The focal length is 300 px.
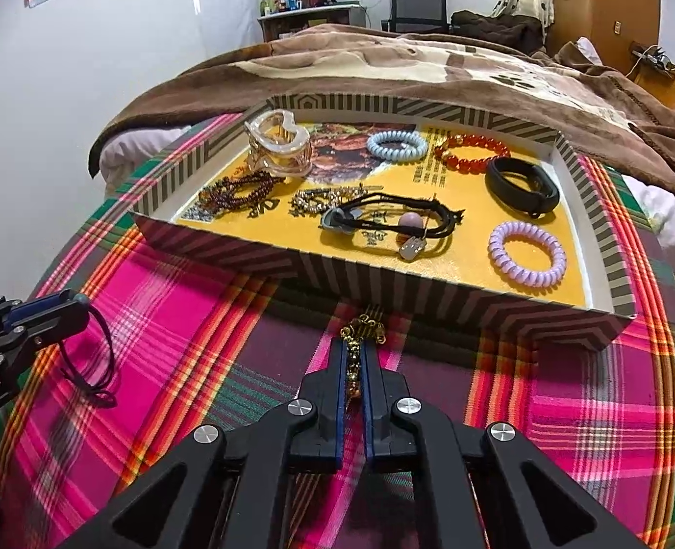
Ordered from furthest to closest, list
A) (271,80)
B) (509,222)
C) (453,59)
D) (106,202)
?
1. (453,59)
2. (271,80)
3. (106,202)
4. (509,222)

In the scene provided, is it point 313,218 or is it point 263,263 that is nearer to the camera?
point 263,263

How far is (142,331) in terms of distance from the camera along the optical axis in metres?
0.16

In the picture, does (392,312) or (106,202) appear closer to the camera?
(392,312)

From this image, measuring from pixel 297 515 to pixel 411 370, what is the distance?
83 mm

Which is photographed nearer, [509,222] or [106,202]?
[509,222]

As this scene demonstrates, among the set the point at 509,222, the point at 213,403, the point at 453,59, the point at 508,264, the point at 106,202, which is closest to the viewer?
the point at 213,403

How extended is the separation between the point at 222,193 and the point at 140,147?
41.4 cm

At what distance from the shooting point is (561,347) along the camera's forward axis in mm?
124

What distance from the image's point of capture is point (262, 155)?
224mm

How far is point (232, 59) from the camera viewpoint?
2.212ft

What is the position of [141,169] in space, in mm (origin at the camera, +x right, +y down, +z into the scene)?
(-253, -133, 311)

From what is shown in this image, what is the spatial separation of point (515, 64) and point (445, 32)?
3.702 feet

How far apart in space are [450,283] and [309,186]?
14.4cm

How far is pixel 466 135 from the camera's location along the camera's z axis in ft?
0.84

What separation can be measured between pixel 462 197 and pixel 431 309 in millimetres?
106

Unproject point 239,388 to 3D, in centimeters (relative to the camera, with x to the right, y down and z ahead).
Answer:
(-4.7, 5.4, 13.2)

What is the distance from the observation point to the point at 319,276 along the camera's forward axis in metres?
0.15

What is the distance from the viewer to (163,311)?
16.5 cm

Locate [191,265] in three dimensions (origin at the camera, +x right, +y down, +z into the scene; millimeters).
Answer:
(-98, -6, 188)

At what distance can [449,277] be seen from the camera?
0.521 ft

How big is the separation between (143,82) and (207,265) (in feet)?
5.02

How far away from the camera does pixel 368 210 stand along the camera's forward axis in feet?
0.65
